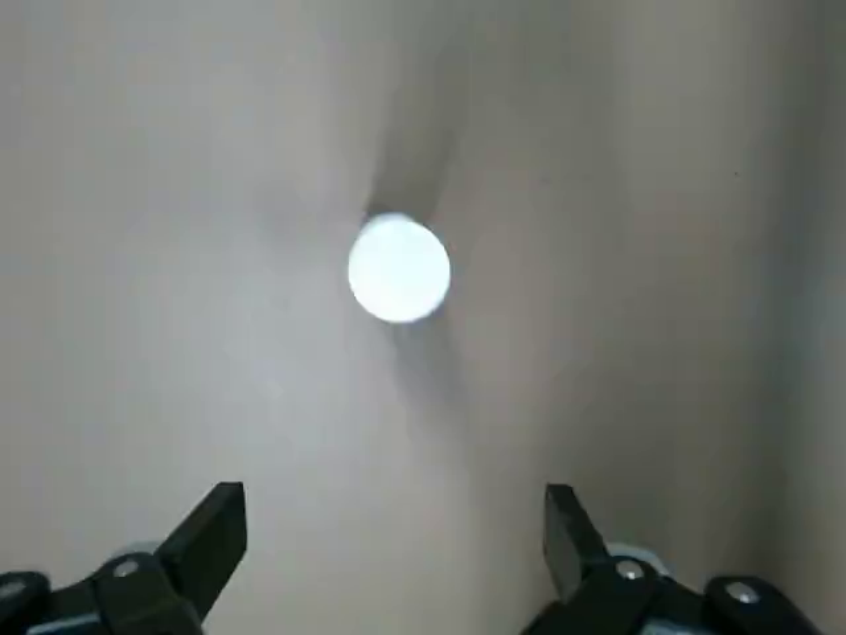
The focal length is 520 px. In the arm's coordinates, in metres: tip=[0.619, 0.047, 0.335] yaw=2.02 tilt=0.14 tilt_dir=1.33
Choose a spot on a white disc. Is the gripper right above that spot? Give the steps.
White disc: at (398, 269)
Where the gripper would land: (383, 302)
Error right in the picture ≈ 0.008 m
Error up in the picture ≈ 0.051 m
Picture right, in the arm's axes = (cos(yaw), sin(yaw)) = (cos(2.02), sin(2.02)) = (-0.434, 0.901)
Picture up, in the arm's axes = (-sin(yaw), cos(yaw)) = (-0.901, -0.434)
Move = error right × picture right + error up × picture up = 0.008 × (-0.434, 0.901) + 0.051 × (-0.901, -0.434) = (-0.049, -0.015) m
Goal = tip + move = (0.619, 0.047) + (-0.049, -0.015) = (0.570, 0.032) m
Distance to move = √((-0.049)² + (-0.015)²) = 0.051 m
Lined up (within 0.02 m)? 0.051 ≥ 0.02, so no
